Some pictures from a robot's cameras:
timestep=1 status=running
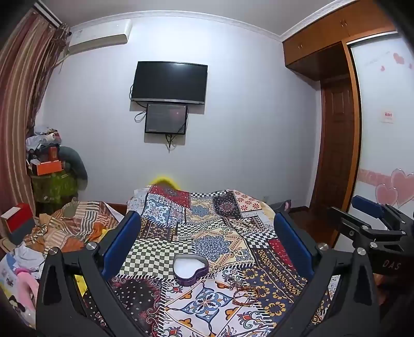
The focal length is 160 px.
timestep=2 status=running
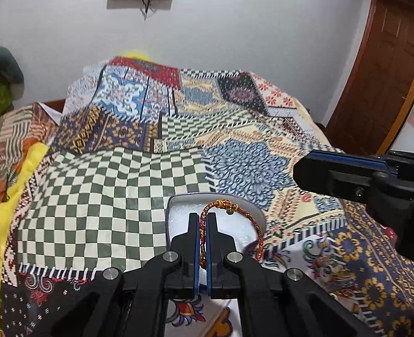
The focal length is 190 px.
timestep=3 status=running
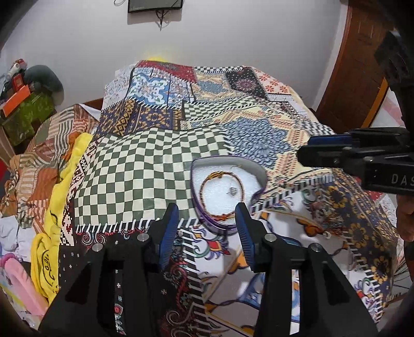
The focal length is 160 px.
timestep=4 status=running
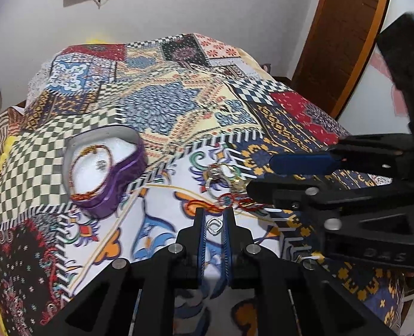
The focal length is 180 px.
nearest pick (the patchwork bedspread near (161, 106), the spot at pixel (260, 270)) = spot at pixel (260, 270)
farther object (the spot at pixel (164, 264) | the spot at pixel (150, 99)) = spot at pixel (150, 99)
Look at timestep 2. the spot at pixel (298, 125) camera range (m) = 0.57
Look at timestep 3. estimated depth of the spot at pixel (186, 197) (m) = 0.21
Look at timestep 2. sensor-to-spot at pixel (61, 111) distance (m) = 0.59
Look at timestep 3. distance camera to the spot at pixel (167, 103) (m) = 0.40
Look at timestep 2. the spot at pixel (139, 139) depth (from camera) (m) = 0.32
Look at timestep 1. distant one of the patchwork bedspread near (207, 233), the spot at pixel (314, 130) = spot at pixel (314, 130)
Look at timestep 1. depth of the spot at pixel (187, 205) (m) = 0.88
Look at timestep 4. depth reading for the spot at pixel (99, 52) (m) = 0.46
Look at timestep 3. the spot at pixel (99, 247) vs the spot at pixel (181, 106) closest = spot at pixel (99, 247)
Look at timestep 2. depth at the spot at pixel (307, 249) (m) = 0.16
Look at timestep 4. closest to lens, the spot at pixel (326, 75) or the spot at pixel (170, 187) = spot at pixel (170, 187)
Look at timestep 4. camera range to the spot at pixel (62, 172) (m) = 0.15
